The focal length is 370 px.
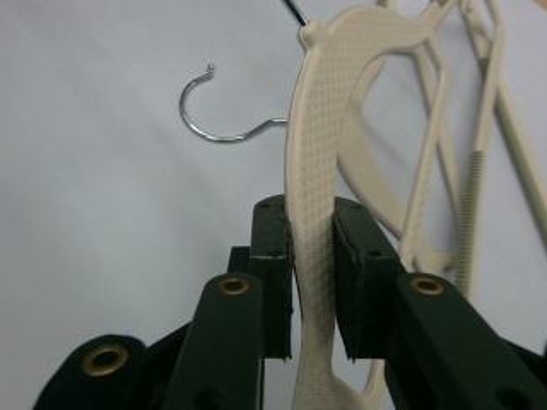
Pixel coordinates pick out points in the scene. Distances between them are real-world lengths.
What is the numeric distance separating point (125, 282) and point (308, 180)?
10.1 centimetres

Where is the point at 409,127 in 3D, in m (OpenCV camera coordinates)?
(0.079, -0.045, 0.216)

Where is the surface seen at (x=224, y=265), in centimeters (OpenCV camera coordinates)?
(-2.1, 2.6, 16.0)

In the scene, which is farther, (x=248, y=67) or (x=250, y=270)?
(x=248, y=67)

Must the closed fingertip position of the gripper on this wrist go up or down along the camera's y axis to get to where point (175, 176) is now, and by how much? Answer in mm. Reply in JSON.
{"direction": "up", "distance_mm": 20}

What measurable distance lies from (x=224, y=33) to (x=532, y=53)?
0.226 metres

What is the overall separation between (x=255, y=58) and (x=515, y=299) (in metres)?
0.189

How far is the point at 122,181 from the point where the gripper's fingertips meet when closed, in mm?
99

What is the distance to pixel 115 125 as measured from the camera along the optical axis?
0.184 m

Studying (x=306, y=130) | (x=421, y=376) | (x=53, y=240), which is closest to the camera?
(x=421, y=376)

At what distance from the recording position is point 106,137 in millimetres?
180

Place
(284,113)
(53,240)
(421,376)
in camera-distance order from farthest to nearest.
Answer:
(284,113)
(53,240)
(421,376)

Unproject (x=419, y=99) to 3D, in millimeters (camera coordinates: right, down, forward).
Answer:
(90, -65, 229)

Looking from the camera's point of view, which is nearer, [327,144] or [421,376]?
[421,376]

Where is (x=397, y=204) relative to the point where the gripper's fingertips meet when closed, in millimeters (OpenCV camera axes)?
(53, -7, 75)

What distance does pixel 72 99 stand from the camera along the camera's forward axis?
18.7cm

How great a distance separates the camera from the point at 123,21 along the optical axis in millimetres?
219

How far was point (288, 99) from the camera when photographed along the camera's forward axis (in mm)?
211

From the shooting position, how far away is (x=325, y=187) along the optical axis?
0.089m

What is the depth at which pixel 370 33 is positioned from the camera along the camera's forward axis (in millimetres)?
101

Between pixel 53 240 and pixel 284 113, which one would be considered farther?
pixel 284 113

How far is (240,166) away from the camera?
0.185 metres

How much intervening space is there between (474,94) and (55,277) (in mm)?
256

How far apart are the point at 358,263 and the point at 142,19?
0.215 metres

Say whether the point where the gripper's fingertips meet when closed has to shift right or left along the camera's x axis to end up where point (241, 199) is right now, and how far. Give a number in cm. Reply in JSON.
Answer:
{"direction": "left", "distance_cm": 2.4}

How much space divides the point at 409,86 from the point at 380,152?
6.2cm

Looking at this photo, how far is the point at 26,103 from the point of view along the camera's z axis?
181 millimetres
